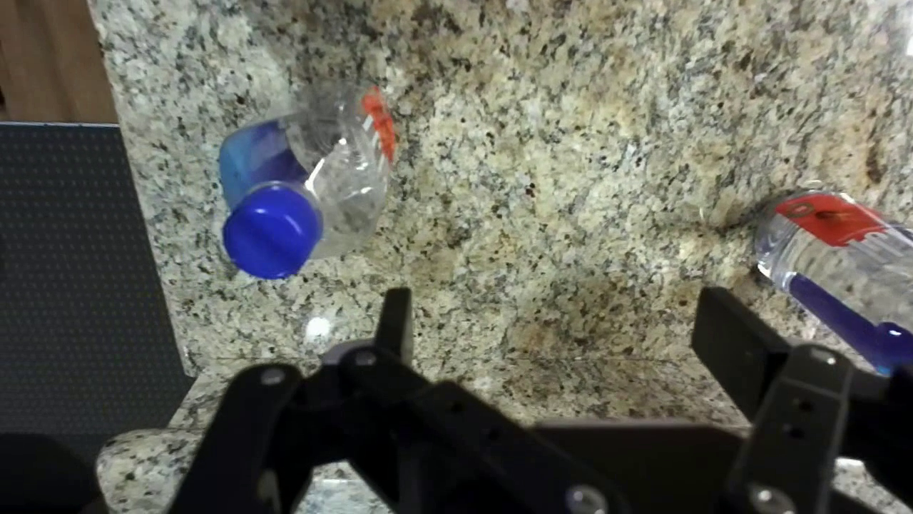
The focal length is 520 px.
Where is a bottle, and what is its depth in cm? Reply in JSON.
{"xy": [305, 161], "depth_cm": 20.8}
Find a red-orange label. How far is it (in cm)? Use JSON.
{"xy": [835, 218], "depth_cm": 32.3}
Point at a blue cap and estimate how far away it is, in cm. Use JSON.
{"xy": [271, 230], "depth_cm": 17.8}
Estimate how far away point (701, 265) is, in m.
0.396
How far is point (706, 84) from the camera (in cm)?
33.7
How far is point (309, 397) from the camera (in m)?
0.110
